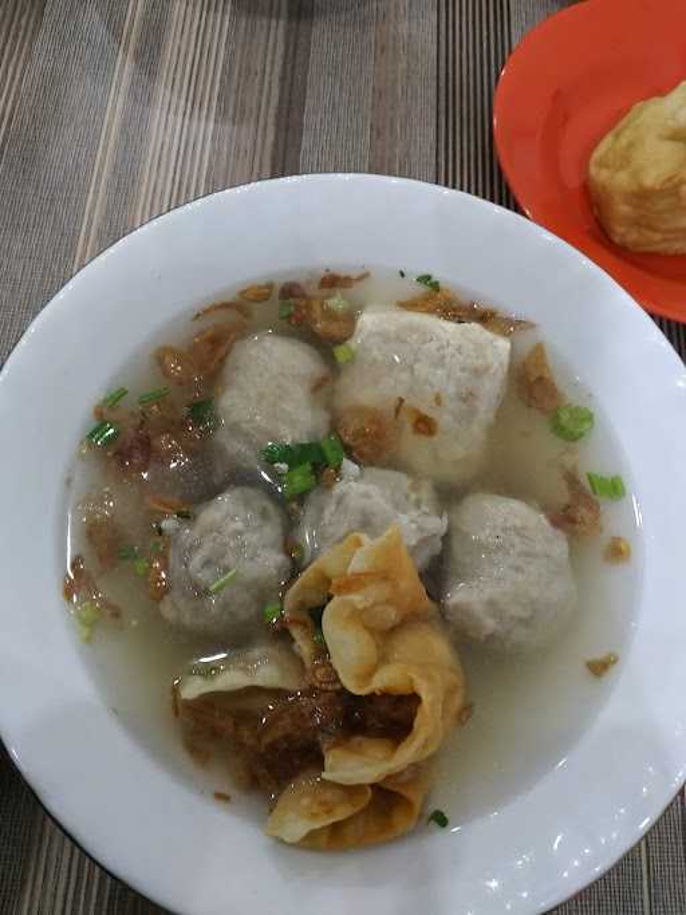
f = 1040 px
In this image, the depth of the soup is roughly twenty-eight centimetres.
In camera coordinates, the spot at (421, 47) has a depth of thirty-seven centimetres.
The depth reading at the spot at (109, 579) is twenty-seven centimetres.
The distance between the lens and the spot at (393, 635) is twenty-six centimetres.
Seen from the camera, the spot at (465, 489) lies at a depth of twenty-nine centimetres.
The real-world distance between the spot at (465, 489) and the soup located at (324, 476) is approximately four centimetres.
